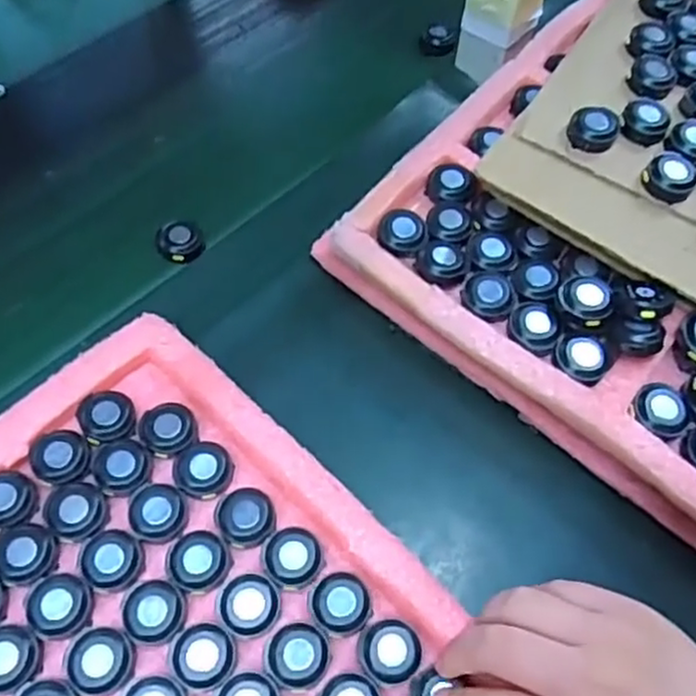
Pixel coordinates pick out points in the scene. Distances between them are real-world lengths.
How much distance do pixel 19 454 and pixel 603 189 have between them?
0.363 meters

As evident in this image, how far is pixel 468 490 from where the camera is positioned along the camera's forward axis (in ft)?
1.309

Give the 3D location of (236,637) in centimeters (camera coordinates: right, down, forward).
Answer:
(-5.3, 13.8, 32.9)

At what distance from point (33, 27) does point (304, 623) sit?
25.25 inches

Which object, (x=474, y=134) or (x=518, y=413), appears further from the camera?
(x=474, y=134)

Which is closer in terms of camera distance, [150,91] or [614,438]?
[614,438]

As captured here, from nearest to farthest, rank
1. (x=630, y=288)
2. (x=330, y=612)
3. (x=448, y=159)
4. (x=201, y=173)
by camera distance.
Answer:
1. (x=330, y=612)
2. (x=630, y=288)
3. (x=448, y=159)
4. (x=201, y=173)

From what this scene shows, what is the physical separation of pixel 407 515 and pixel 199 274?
0.670 ft

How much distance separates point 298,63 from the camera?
582 mm

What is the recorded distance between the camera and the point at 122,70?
0.571 meters

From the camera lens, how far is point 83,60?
58.1 cm

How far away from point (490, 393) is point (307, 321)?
12.0 cm

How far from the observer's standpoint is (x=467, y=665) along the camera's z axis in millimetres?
293

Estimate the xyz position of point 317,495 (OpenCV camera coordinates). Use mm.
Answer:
(-16, 77, 359)

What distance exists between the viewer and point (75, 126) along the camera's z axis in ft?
1.750

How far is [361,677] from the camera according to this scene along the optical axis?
0.322 meters

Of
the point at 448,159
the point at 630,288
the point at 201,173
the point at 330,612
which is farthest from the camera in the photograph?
the point at 201,173

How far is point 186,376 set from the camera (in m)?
0.389

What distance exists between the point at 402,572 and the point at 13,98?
1.579ft

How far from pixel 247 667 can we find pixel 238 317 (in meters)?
0.198

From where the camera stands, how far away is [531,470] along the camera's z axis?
0.403 m

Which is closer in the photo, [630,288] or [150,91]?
[630,288]

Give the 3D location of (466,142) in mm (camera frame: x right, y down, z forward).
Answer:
(79, -136, 456)
